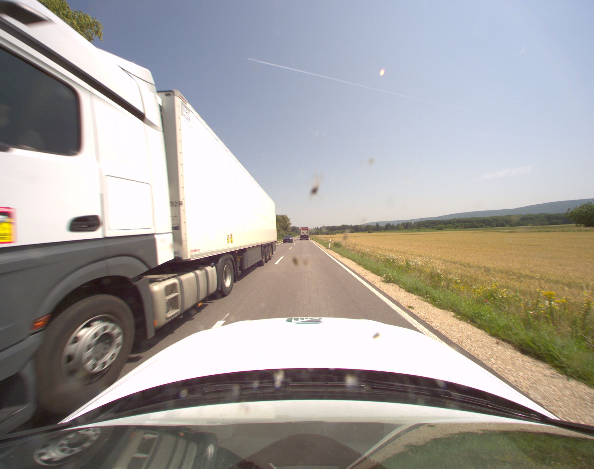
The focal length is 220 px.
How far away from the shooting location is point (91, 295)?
6.95 feet

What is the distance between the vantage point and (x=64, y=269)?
6.72 ft

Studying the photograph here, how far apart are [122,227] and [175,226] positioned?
1.04m

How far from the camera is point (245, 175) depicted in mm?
8234

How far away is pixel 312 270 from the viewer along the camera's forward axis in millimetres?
9619

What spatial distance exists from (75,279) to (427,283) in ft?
26.5

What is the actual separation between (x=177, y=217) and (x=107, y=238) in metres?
1.33

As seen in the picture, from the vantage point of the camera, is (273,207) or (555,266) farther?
(273,207)

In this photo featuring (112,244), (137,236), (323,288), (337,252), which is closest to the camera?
(112,244)

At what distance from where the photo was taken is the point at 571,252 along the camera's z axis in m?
13.0

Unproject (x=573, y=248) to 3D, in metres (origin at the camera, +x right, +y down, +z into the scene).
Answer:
(18.37, 1.02, 15.01)

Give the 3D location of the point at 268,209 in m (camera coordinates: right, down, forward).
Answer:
(-1.98, -1.41, 13.62)

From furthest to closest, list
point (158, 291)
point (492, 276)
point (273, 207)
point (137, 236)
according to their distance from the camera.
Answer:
point (273, 207) → point (492, 276) → point (158, 291) → point (137, 236)

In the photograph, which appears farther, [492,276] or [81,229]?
[492,276]

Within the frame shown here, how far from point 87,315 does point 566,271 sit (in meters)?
12.3

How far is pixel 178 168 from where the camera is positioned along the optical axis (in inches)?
150

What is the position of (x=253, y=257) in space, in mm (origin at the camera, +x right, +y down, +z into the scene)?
(-1928, 955, 8927)

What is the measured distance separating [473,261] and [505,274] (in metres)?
3.33

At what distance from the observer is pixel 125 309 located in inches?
98.6

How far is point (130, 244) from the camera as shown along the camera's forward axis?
2.66 meters

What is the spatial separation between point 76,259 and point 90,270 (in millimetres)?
147

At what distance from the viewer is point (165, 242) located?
10.6 feet

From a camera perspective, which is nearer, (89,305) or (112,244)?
(89,305)
